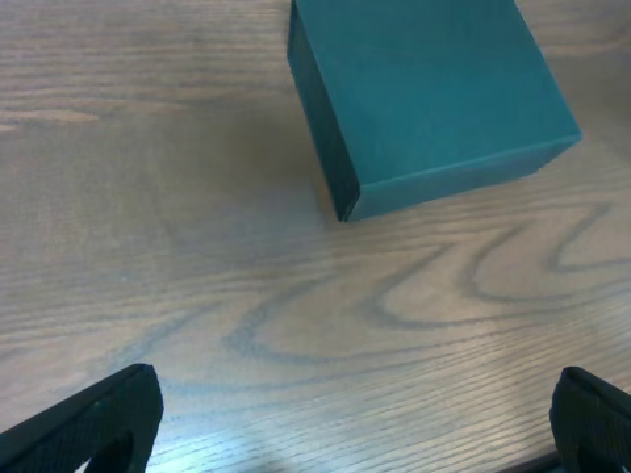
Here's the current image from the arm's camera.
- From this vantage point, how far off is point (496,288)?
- about 15.3 inches
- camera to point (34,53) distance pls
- about 15.5 inches
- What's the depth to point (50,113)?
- about 15.0 inches
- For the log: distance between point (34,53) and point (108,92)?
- about 2.8 inches
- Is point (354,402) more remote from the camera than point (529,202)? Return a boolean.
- false
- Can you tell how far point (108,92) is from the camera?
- about 15.4 inches
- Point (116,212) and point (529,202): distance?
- about 15.1 inches
